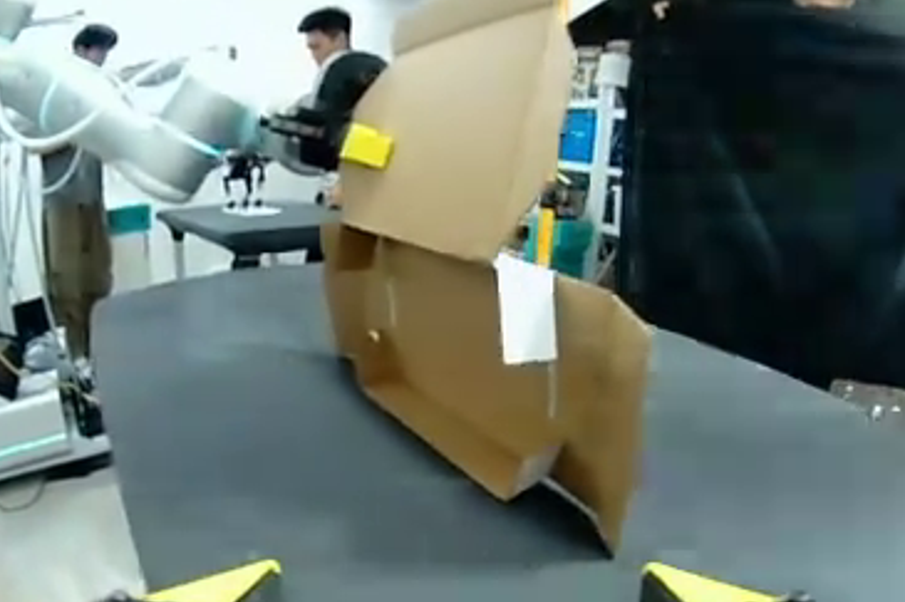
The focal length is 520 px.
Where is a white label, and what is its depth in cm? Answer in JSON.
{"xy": [524, 308], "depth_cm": 25.5}
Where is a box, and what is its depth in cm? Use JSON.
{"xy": [457, 370], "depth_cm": 38.4}
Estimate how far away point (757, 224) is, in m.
0.865
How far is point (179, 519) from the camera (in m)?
0.265
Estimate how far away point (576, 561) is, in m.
0.265
